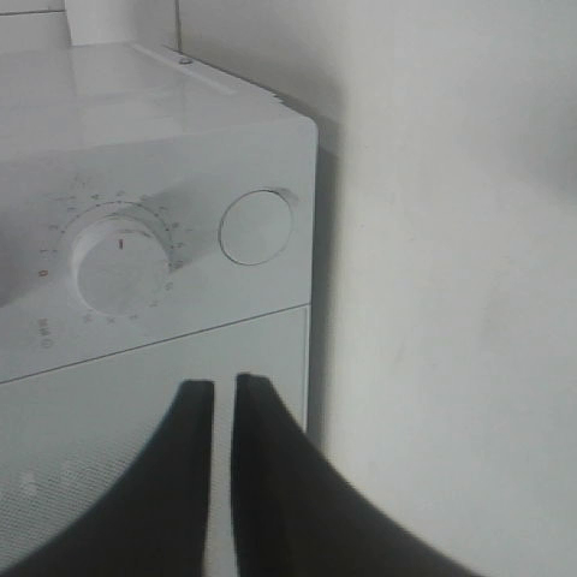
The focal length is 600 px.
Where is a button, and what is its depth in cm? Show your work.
Location: (255, 225)
Opposite edges: (255, 191), (255, 265)
Size in the image = 265 − 191 = 74 px
True size ≈ 3.2 cm
Distance = focal length × true size ÷ size in the image = 600 × 3.2 ÷ 74 = 25.9 cm
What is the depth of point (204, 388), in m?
0.11
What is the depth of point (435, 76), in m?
0.19
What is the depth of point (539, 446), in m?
0.17
